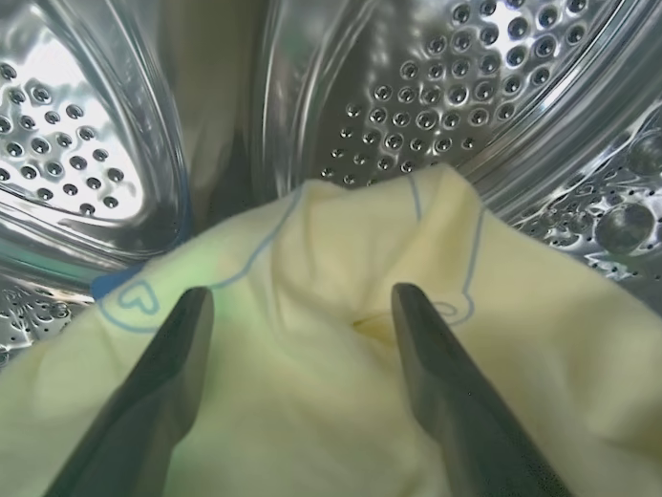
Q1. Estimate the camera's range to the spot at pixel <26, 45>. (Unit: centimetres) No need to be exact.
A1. That's 21 cm.

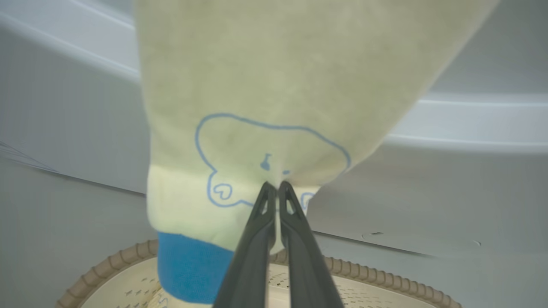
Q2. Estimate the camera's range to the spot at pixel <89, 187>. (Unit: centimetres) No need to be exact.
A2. That's 27 cm.

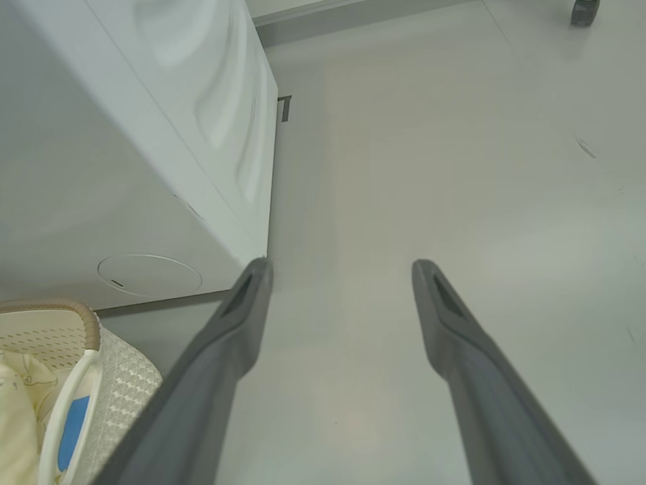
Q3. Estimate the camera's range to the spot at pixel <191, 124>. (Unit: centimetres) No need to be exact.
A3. That's 35 cm.

